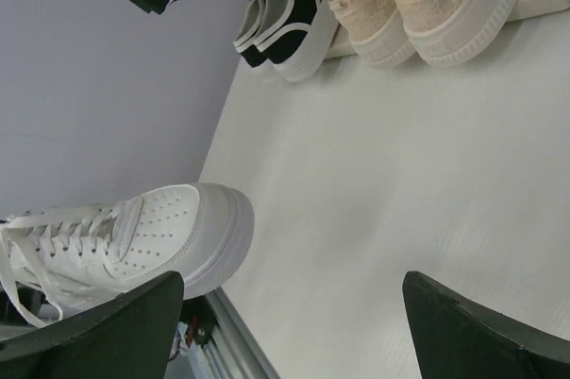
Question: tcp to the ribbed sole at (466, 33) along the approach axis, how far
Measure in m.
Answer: ~0.222 m

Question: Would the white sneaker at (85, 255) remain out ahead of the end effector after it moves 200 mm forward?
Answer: no

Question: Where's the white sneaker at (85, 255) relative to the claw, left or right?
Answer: left

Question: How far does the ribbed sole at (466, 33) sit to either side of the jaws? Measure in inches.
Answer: 5.3 in to the right

